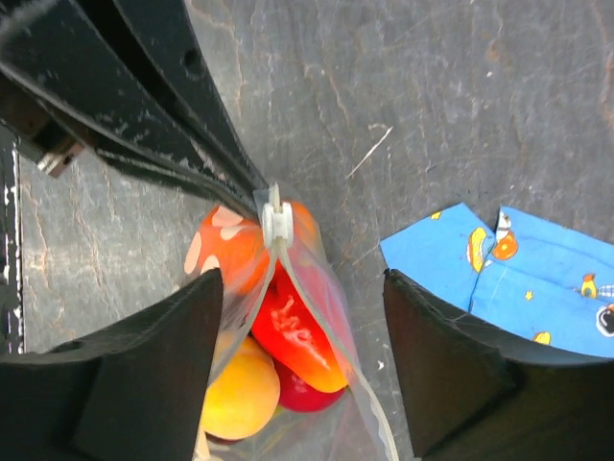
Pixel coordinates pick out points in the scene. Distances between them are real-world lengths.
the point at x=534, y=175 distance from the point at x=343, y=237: 231 mm
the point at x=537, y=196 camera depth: 421 mm
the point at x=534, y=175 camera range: 416 mm
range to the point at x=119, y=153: 144 mm
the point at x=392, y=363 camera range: 417 mm
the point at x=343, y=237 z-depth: 382 mm
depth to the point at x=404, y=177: 385 mm
